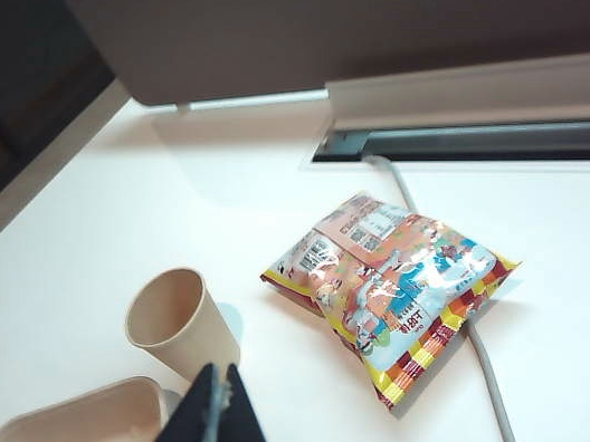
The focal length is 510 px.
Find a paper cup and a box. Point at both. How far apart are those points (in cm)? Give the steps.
Paper cup: pixel (170, 318), depth ≈ 45.4 cm
Box: pixel (96, 416), depth ≈ 44.8 cm
Difference in the image plane ≈ 10.5 cm
Depth difference = 45.4 - 44.8 = 0.6 cm
Straight-line distance = √(difference in the image plane² + depth difference²) = √(10.5² + 0.6²) = 10.5 cm
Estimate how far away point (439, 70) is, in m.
0.586
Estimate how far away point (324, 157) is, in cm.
63.9
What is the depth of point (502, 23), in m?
0.542
